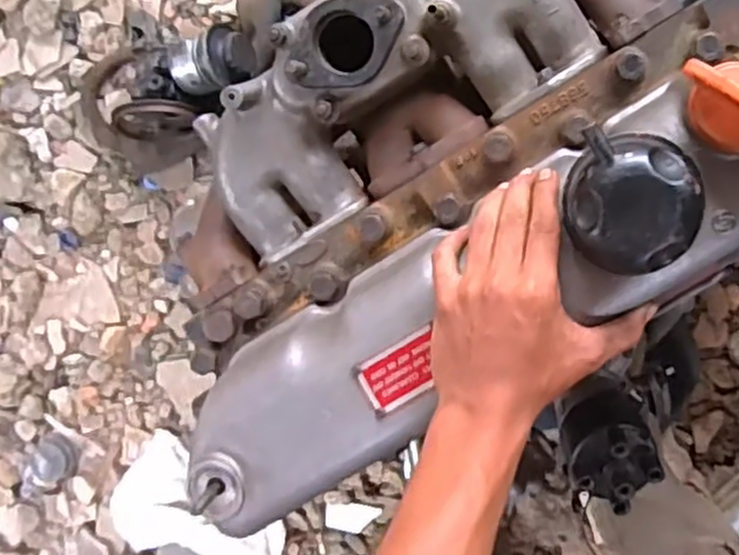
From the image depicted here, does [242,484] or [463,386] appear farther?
[242,484]

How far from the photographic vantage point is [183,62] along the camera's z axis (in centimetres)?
99.4

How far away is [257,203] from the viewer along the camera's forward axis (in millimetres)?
582

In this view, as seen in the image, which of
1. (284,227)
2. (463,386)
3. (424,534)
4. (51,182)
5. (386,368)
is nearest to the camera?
(424,534)

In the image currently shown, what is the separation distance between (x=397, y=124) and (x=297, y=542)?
896 millimetres

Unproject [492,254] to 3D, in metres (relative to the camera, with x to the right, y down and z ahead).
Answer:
(0.076, -0.014, 0.436)

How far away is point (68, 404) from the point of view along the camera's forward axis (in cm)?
132.4

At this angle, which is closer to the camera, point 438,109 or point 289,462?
point 289,462

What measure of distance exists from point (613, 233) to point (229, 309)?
30.4cm

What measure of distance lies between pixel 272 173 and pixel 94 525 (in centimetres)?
98.1

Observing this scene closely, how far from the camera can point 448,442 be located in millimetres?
415

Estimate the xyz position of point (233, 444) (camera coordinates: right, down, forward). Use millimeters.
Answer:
(-83, 106, 516)

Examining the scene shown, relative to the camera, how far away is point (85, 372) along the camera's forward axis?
131.1 centimetres

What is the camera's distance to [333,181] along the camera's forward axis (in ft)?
1.866

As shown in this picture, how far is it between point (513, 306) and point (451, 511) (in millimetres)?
111

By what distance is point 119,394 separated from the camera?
4.320ft

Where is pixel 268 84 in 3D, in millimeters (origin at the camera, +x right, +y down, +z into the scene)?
(-72, -145, 547)

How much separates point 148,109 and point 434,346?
28.96 inches

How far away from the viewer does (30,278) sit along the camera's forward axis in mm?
1293

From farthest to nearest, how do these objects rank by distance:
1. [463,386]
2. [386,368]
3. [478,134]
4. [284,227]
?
[284,227] → [478,134] → [386,368] → [463,386]

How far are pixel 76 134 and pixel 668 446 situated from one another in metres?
1.015

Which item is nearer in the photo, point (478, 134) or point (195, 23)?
point (478, 134)

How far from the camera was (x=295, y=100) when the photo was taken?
21.30 inches
